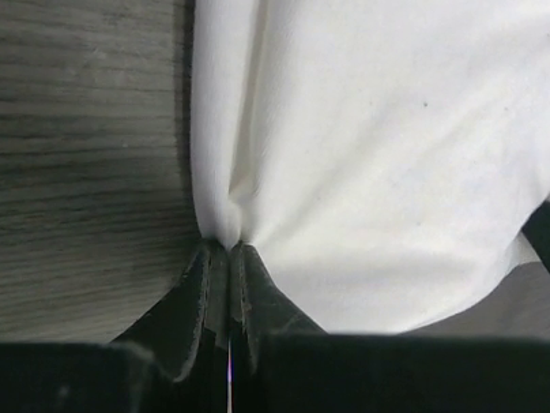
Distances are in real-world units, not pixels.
How long would a straight line from the point at x=189, y=98 to the point at x=66, y=138 be? Tell me briefly. About 31 mm, straight-line.
How far off is the point at x=143, y=265 from the point at x=44, y=22? Tell me briefly. Looks like 67 mm.
I want to know how far the point at x=419, y=116 is from the point at x=127, y=63. Tell me briefly. They're about 89 mm apart.
